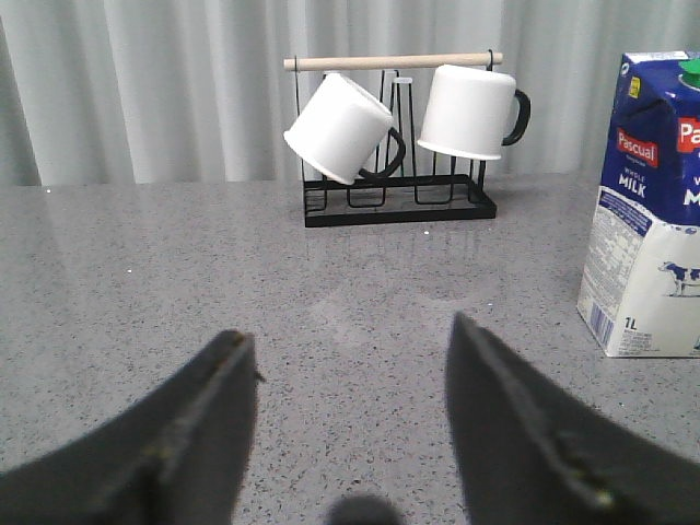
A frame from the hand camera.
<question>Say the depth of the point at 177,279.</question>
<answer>20 in</answer>
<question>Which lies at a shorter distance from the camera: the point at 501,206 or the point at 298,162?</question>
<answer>the point at 501,206</answer>
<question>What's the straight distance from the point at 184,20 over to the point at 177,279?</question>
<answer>15 in</answer>
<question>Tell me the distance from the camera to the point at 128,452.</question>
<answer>3 in</answer>
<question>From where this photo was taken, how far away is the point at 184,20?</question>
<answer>28 in</answer>
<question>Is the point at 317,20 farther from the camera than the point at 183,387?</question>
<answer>yes</answer>
